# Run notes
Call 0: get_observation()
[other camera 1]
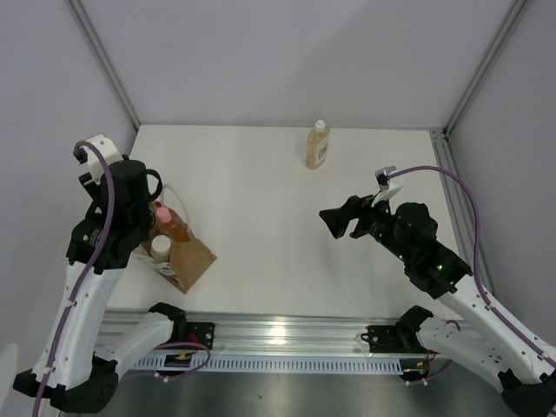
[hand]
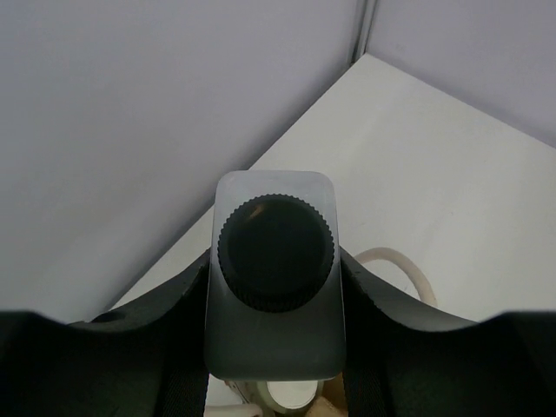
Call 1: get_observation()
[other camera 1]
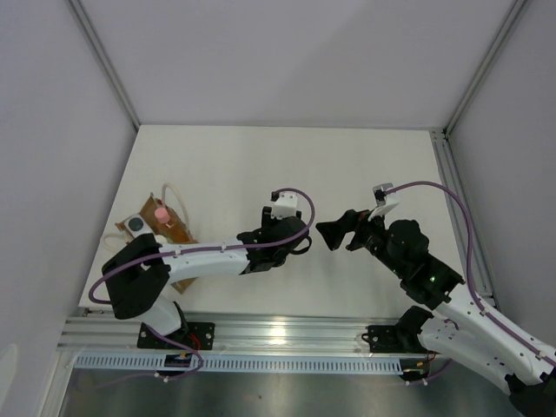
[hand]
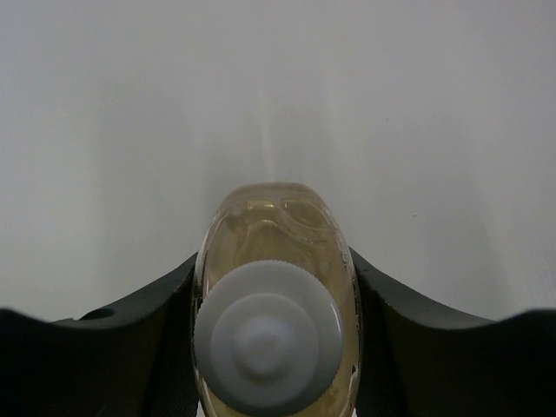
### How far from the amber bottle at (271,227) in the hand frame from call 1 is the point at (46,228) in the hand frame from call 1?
~22.3 cm.

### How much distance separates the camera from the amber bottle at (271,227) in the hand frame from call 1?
~12.2 cm.

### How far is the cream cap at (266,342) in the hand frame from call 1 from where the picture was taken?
~8.2 cm.

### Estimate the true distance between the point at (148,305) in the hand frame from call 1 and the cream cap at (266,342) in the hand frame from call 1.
~3.0 cm.

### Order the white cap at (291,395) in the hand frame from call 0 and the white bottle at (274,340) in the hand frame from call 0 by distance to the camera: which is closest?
The white bottle.

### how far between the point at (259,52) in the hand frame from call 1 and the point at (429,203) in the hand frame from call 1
~18.4 cm.

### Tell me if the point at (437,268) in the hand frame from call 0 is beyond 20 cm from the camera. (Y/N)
Y.

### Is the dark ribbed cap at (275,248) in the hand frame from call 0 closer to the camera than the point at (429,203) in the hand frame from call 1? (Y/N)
Y.

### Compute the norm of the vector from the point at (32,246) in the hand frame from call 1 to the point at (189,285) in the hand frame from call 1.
~22.1 cm.

